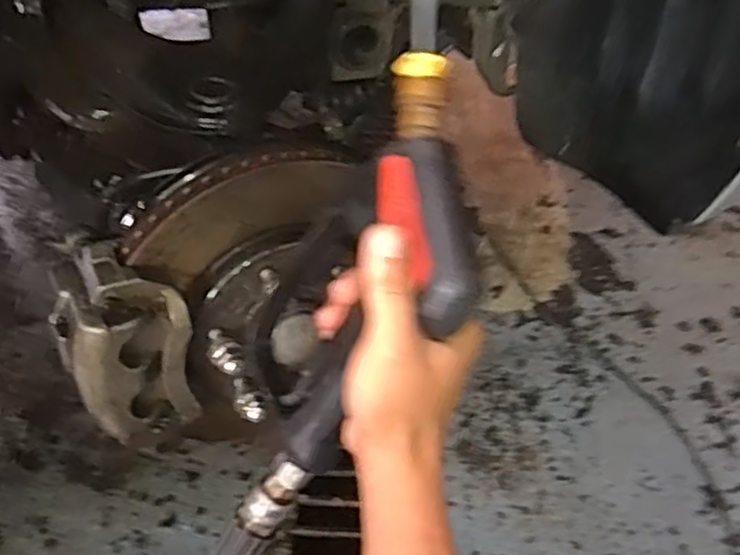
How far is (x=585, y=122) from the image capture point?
0.880 m

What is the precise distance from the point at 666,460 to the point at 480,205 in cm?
66.0

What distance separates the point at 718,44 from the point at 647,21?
0.110 m

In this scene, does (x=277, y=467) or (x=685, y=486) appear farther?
(x=685, y=486)

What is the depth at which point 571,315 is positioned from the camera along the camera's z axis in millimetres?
1291

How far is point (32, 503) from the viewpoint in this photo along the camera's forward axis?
0.974m

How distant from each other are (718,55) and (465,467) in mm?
645

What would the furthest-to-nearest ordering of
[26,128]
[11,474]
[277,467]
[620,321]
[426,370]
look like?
[620,321]
[11,474]
[26,128]
[277,467]
[426,370]

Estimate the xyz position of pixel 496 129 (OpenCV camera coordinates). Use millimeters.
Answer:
(303, -354, 1713)

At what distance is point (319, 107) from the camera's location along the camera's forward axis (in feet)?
2.787

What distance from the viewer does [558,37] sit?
0.885 meters

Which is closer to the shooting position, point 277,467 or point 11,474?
point 277,467

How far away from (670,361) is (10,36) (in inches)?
41.97

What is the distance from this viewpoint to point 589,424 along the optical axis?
3.598 feet

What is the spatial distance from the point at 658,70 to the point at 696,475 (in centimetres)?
60.5

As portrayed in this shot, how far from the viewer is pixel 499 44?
100.3cm

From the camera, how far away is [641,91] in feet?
2.497

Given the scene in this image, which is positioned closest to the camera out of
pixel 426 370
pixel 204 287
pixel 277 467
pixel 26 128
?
pixel 426 370

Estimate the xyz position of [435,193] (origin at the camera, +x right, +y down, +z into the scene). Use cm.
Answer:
(3.5, -4.4, 37.9)

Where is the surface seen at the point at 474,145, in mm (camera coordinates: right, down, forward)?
(254, -321, 1743)

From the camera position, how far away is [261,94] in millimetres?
681

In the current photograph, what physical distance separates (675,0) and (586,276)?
75.1 cm

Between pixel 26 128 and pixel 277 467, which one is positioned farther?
pixel 26 128
